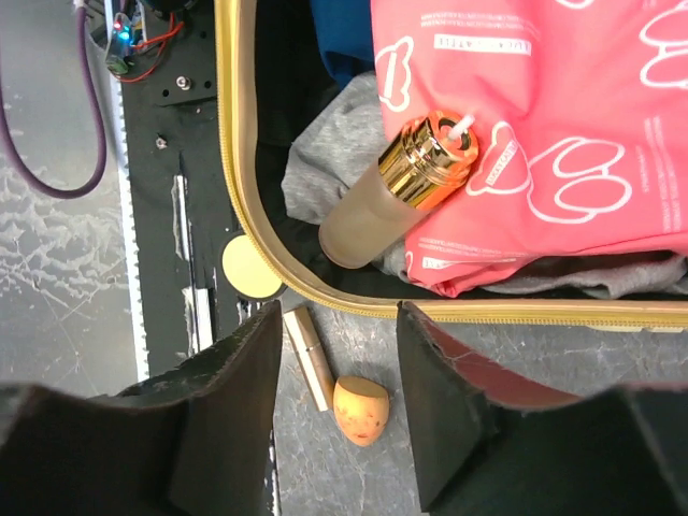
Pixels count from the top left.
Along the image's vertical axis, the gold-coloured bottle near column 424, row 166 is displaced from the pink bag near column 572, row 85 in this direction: down.
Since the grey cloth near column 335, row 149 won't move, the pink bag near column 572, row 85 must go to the left in the image to meet it.
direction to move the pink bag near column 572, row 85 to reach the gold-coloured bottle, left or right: left
